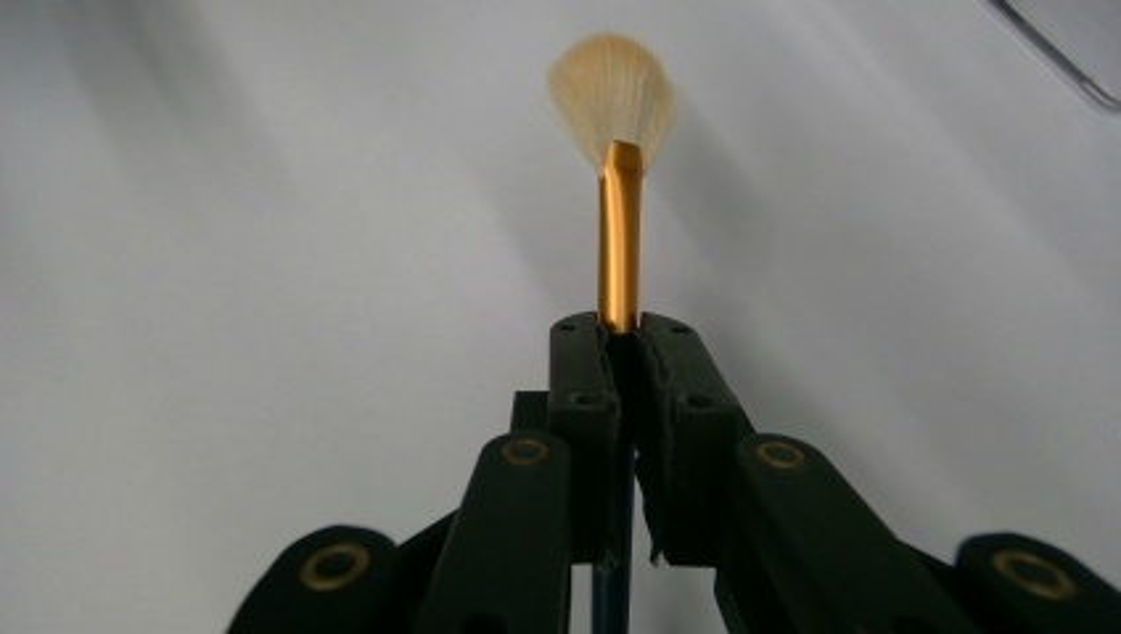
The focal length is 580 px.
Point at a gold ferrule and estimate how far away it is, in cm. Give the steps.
Pixel: (619, 178)
Edges: (618, 331), (622, 144)
Size in the image = √((622 - 618)² + (331 - 144)²) = 187 px
Real size ≈ 2.9 cm
Depth = focal length · real size / size in the image = 580 · 2.9 / 187 = 9.0 cm
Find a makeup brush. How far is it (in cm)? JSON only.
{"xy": [609, 85], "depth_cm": 9.1}
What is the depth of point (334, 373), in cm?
15.4
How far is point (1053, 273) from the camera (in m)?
0.132
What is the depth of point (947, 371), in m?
0.131
